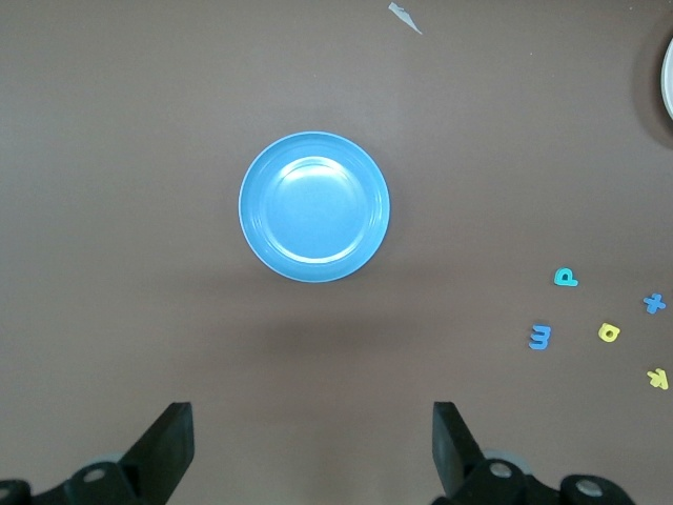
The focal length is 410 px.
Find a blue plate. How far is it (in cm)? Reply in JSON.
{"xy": [313, 206], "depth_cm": 55.2}
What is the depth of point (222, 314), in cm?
57.9
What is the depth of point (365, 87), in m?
0.532
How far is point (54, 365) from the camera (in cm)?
58.5
